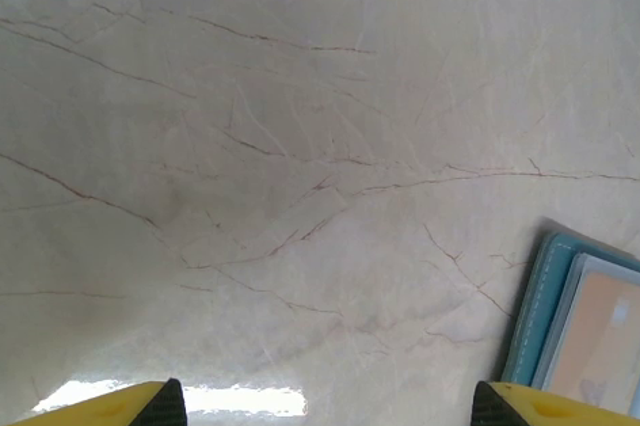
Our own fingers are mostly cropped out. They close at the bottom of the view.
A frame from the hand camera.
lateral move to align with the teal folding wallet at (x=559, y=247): 7.2 centimetres right
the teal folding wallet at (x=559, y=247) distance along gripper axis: 7.4 centimetres
